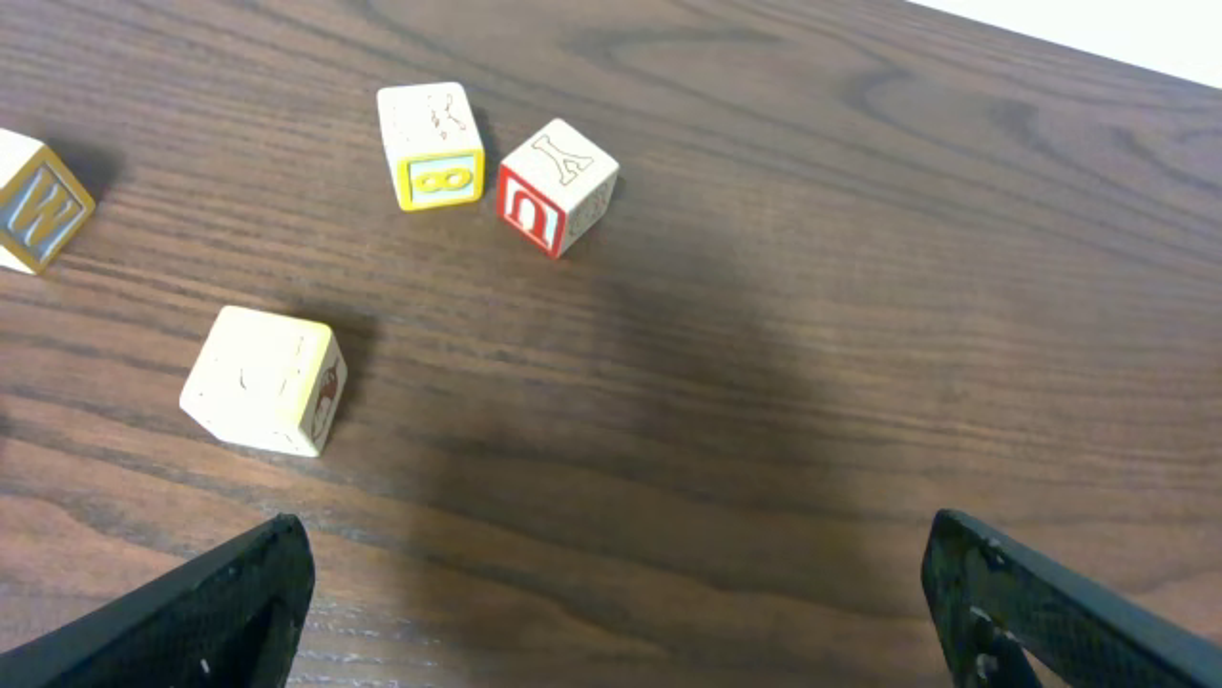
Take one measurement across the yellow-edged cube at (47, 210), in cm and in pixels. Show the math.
Actual size ≈ 3.6 cm
Endpoints: (47, 146), (47, 264)
Apparent size = 264 - 146 = 118 px
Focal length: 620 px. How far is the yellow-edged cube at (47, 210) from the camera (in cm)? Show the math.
Distance = focal length × actual size / apparent size = 620 × 3.6 / 118 = 18.9 cm
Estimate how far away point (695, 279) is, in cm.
24.0
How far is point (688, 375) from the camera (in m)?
0.221
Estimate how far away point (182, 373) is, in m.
0.185
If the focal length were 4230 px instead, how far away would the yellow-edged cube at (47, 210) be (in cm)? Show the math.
Distance = focal length × actual size / apparent size = 4230 × 3.6 / 118 = 129.1 cm
